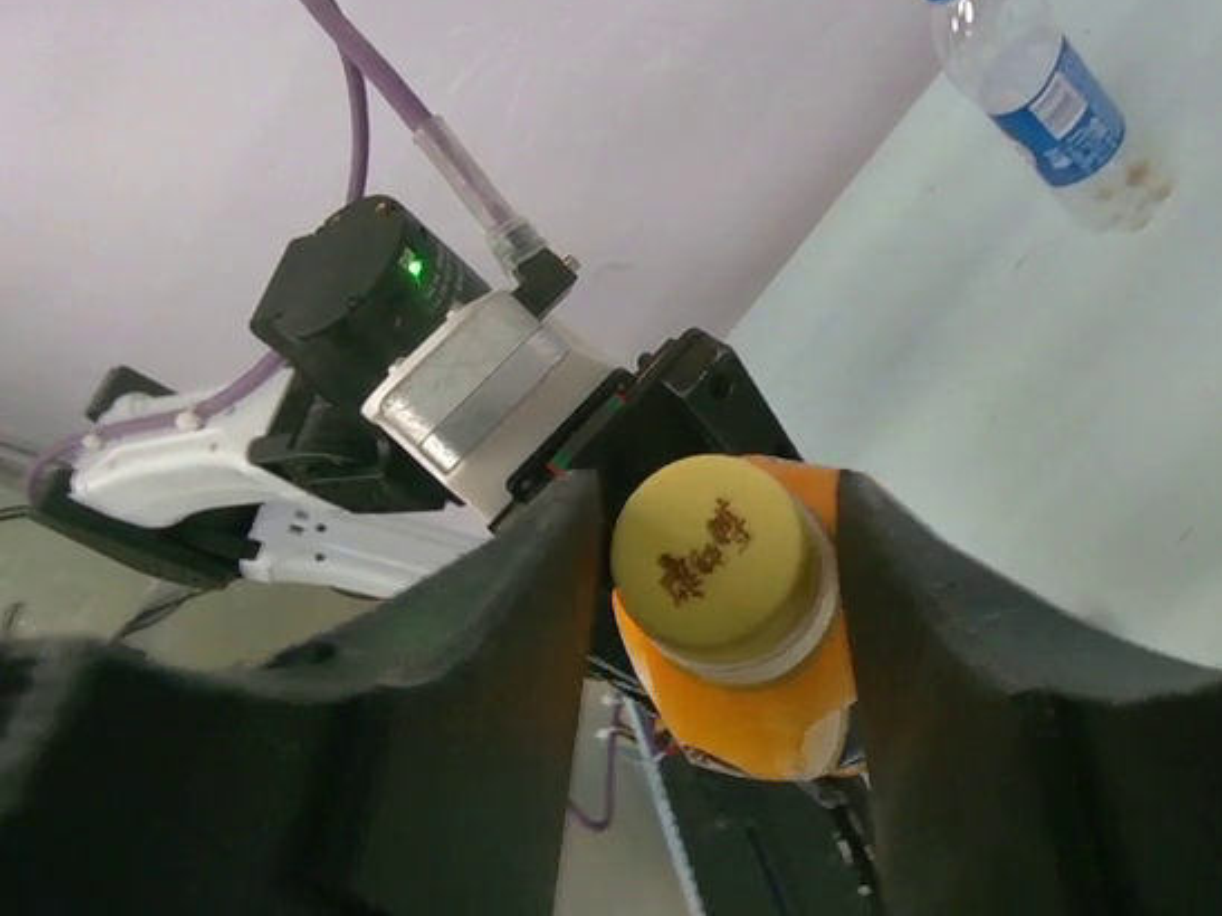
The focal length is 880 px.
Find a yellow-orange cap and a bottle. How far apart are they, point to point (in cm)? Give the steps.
Yellow-orange cap: at (711, 546), depth ≈ 12.8 cm
Bottle: at (1006, 54), depth ≈ 47.6 cm
Difference in the image plane ≈ 25.7 cm
Depth difference = 47.6 − 12.8 = 34.8 cm
Straight-line distance = √(difference in the image plane² + depth difference²) = √(25.7² + 34.8²) = 43.3 cm
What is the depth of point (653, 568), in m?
0.129
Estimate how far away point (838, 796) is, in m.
0.536
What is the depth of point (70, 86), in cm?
63.8
